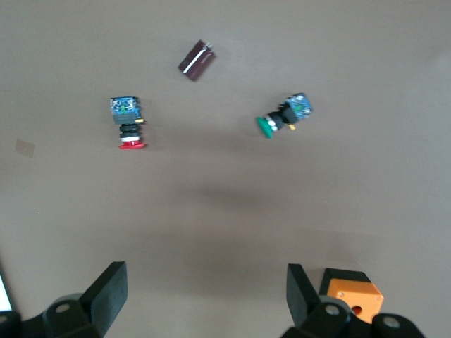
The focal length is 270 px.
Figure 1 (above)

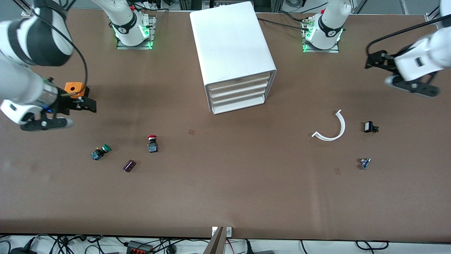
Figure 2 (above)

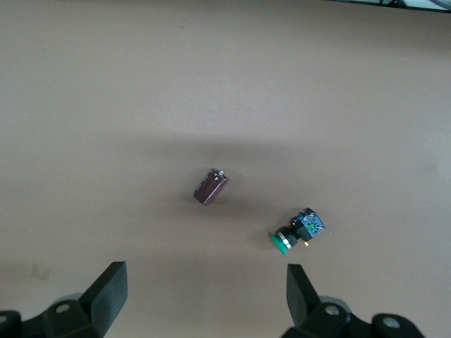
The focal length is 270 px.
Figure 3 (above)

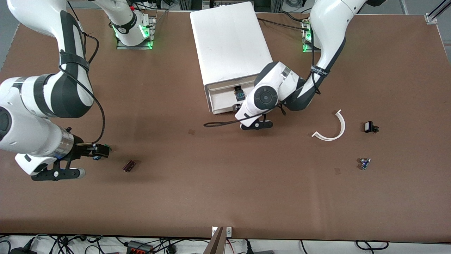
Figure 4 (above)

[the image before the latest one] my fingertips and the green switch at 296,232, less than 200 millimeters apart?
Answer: no
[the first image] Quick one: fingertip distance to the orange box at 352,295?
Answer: ~387 millimeters
